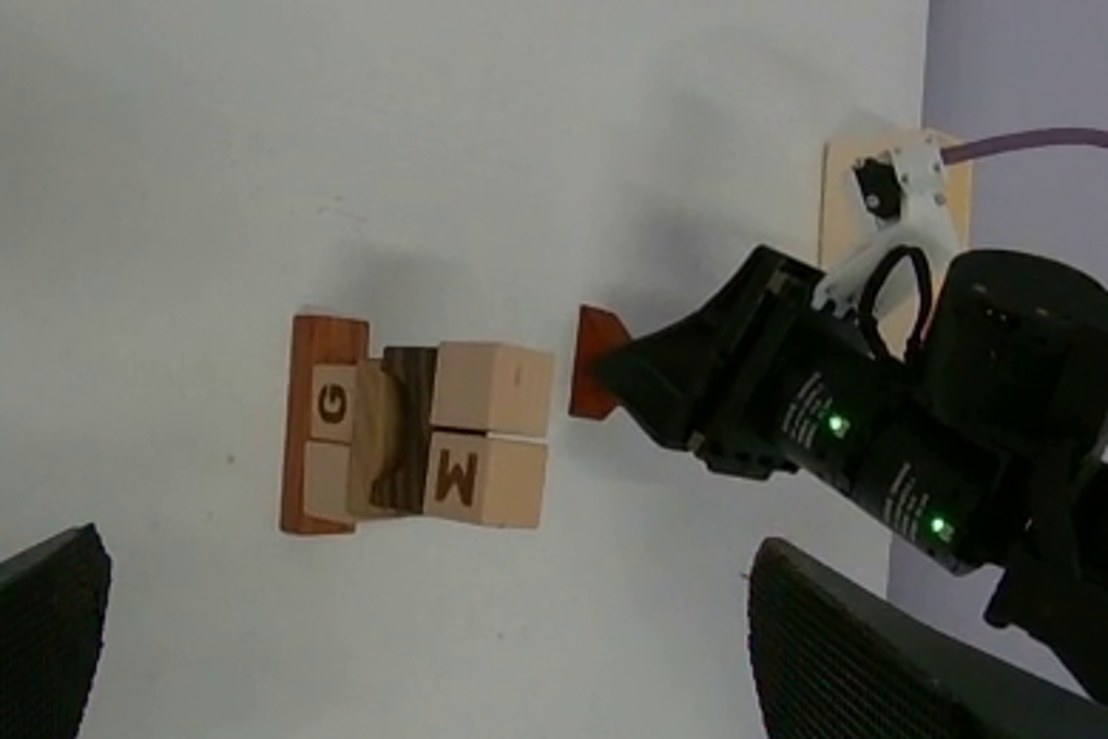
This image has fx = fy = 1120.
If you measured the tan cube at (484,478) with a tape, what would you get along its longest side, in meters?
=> close to 0.042 meters
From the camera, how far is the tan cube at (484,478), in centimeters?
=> About 37.4 centimeters from the camera.
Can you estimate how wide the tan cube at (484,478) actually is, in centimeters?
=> Around 2.9 centimeters across.
